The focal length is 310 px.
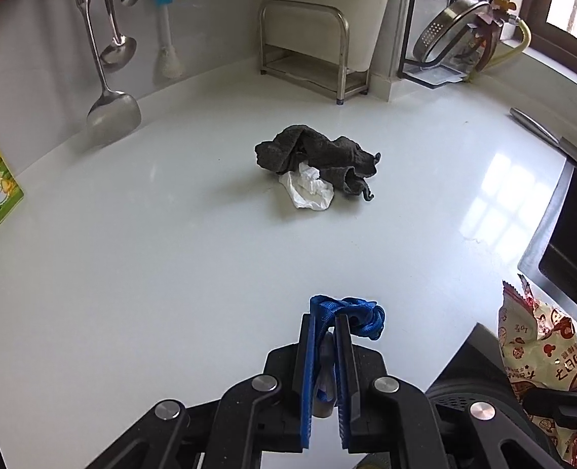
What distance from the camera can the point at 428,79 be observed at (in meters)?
0.459

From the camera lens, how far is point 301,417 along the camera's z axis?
0.228 ft

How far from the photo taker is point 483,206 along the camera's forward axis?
0.332m

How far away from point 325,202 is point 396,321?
14.1 cm

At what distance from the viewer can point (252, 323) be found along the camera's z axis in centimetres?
25.4

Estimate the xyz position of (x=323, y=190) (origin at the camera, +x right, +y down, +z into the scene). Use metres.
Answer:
(0.036, -0.046, 0.320)

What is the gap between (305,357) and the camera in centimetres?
9.0

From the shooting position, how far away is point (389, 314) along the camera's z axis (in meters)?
0.253

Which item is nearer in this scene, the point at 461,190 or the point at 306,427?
the point at 306,427

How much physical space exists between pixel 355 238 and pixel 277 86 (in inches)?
15.11

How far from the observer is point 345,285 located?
27.4 centimetres

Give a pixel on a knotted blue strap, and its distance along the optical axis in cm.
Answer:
(355, 315), 12.2 cm

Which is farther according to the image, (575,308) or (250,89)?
(250,89)

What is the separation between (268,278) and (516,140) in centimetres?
51.3

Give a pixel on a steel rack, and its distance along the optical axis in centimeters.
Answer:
(343,61), 42.7 centimeters

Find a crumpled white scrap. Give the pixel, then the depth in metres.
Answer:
(307, 193), 0.323 metres

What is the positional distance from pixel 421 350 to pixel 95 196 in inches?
17.16

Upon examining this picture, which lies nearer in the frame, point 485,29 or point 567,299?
point 567,299

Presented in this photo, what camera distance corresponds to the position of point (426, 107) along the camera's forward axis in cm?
49.6

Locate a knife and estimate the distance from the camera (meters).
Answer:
(535, 125), 0.455 meters

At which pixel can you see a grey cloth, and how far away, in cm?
[320, 153], 33.1 cm

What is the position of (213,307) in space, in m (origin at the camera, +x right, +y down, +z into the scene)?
(-0.067, 0.063, 0.265)

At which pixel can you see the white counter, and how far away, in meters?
(148, 292), 0.276 meters
